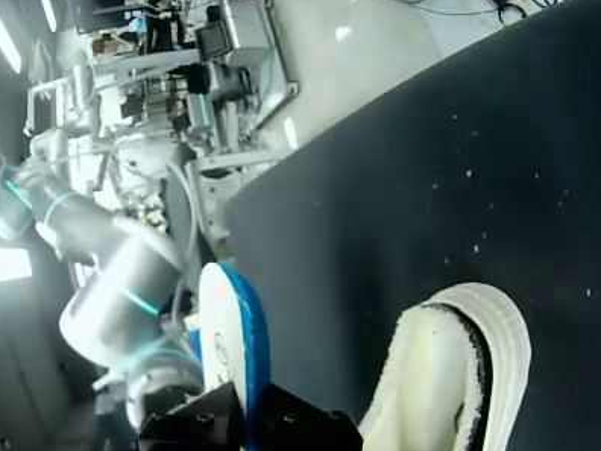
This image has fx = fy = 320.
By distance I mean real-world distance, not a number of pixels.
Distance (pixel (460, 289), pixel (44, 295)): 5.065 meters
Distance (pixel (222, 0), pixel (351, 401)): 2.034 meters
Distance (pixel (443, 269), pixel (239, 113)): 2.355 meters
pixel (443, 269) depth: 0.193 meters
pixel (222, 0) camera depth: 1.540 meters
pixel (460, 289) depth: 0.164 meters
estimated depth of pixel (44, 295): 3.462 meters
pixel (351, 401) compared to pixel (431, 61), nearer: pixel (351, 401)
